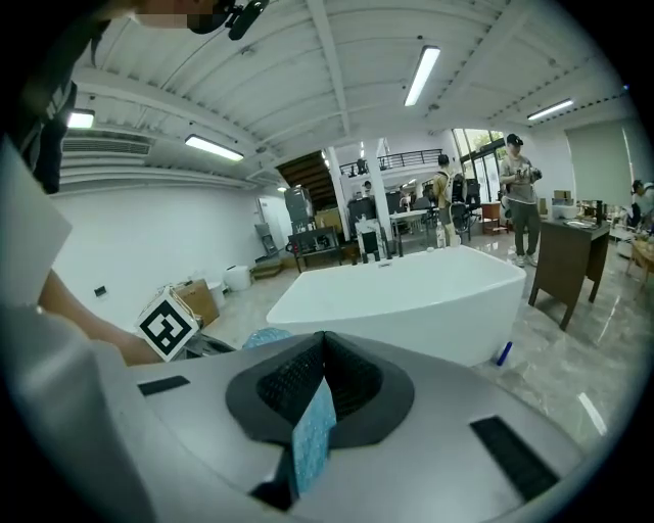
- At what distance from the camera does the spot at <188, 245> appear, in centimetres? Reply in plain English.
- Along the camera's viewing axis, the spot at <188, 245> is 242.3 centimetres out.
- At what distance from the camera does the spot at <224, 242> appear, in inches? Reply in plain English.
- Relative to the camera, the spot at <224, 242> sits at a depth of 130.8 inches.
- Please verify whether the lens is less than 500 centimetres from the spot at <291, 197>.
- yes
